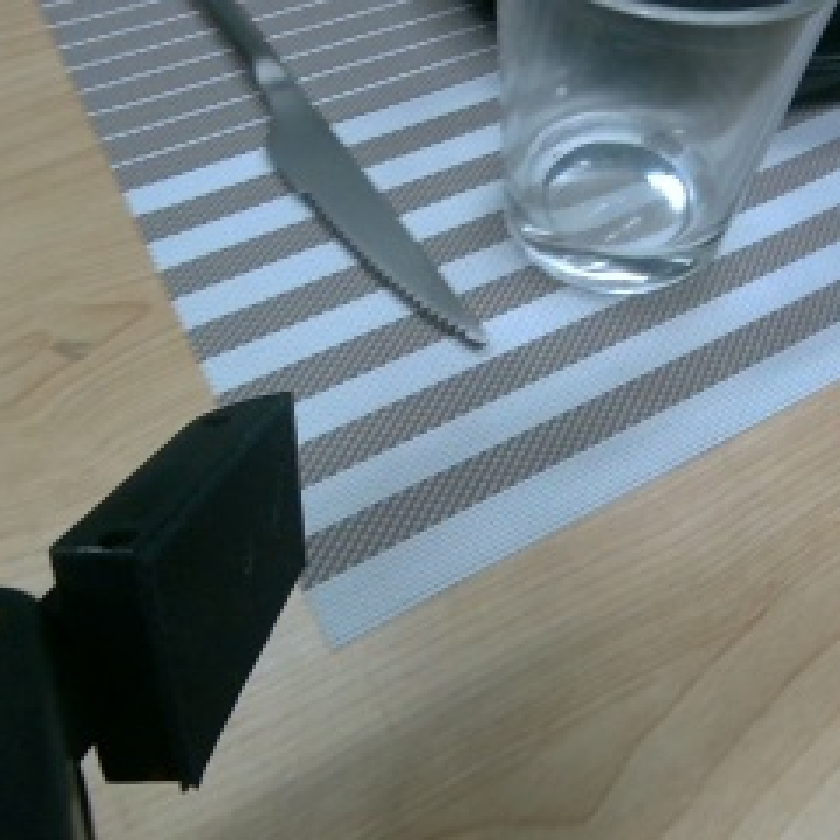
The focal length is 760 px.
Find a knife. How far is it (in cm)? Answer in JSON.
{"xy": [320, 169], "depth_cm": 22.5}
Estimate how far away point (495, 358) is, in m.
0.20
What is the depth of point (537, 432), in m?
0.19
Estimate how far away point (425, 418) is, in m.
0.19
